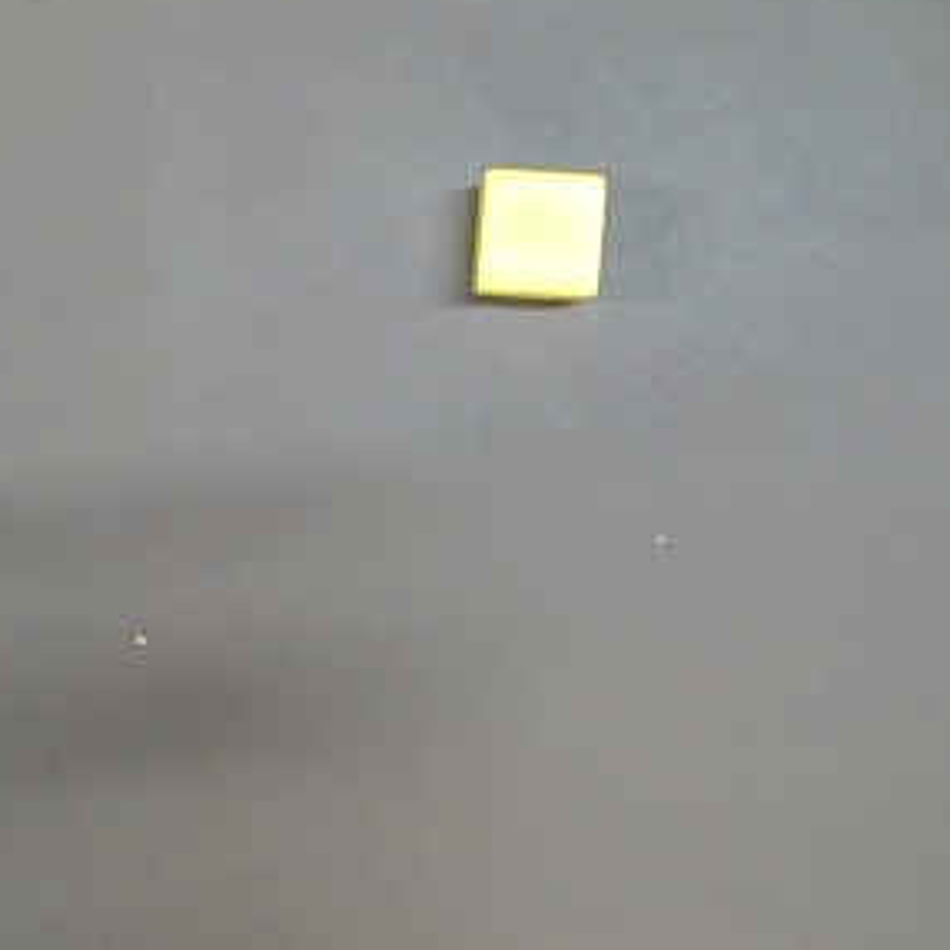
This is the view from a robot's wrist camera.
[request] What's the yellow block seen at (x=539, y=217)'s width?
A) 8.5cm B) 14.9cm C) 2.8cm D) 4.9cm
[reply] D) 4.9cm
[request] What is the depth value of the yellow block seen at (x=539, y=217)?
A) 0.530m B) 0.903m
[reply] A) 0.530m
